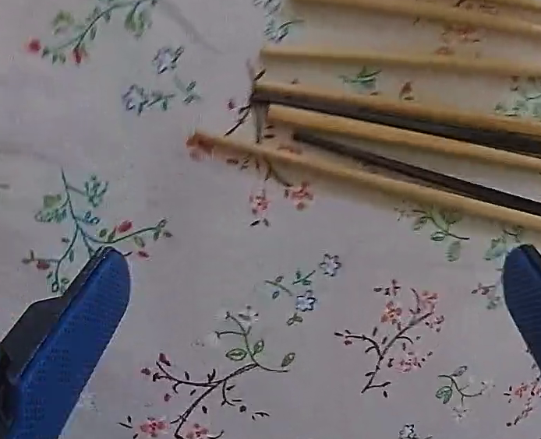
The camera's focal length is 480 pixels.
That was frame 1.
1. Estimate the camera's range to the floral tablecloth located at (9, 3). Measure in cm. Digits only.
15.0
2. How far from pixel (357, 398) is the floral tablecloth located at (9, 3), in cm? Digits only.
22.1
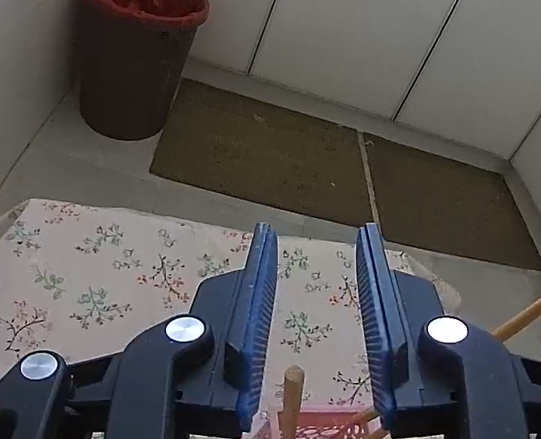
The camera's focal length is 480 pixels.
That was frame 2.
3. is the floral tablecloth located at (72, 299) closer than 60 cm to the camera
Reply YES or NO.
YES.
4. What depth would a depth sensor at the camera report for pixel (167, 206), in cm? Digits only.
90.1
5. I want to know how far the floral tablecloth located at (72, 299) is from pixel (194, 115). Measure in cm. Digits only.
75.9
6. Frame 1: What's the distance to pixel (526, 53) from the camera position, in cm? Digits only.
21.1
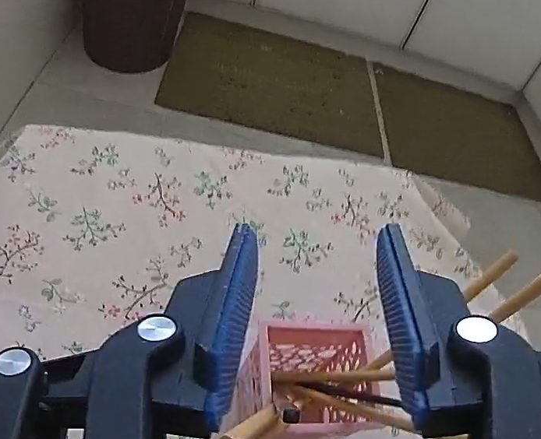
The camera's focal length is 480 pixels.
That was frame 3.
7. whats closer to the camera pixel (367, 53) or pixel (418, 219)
pixel (418, 219)
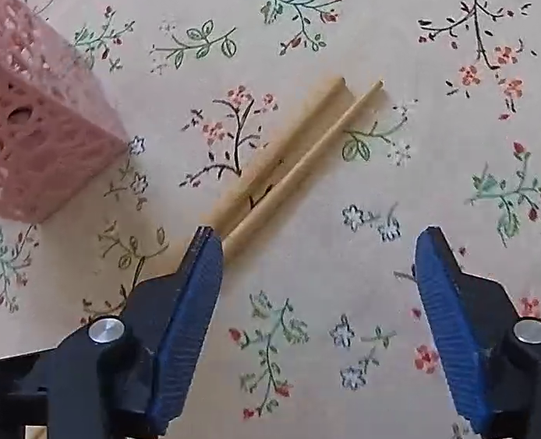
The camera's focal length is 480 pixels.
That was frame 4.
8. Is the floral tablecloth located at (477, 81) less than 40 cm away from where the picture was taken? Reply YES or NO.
YES.
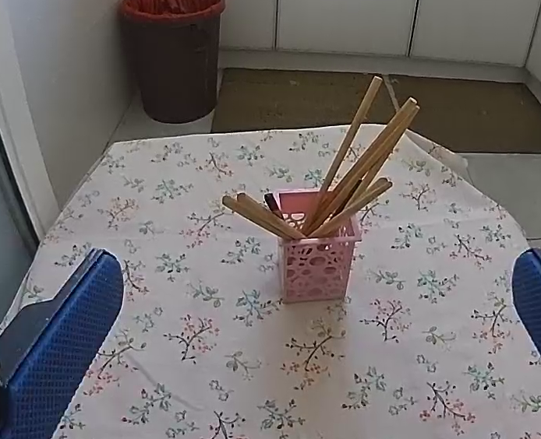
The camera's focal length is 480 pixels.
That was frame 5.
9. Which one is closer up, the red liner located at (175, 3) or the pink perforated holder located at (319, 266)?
pink perforated holder
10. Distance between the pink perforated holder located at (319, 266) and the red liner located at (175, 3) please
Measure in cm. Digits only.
98.3
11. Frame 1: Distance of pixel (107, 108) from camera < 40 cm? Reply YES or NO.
YES.
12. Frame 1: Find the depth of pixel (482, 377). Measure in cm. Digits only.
23.1
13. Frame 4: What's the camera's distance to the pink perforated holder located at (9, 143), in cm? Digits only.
15.5
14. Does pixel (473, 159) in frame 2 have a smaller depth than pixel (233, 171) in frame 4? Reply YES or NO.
NO.
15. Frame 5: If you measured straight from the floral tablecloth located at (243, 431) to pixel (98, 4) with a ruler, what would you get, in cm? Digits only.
93.2
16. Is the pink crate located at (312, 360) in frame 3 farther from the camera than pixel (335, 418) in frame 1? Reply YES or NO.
YES.
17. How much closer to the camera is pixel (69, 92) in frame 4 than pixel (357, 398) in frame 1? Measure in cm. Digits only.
3.7
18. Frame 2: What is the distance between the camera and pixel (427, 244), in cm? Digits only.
105.5
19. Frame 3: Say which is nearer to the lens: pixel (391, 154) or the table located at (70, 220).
table located at (70, 220)
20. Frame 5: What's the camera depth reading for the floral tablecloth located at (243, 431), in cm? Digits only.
40.7
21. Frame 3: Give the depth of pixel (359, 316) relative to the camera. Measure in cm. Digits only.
44.6
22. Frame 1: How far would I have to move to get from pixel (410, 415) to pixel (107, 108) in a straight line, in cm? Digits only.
19.7
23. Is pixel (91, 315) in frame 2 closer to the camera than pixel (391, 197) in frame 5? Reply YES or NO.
YES.
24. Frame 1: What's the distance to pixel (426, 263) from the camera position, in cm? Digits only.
21.0
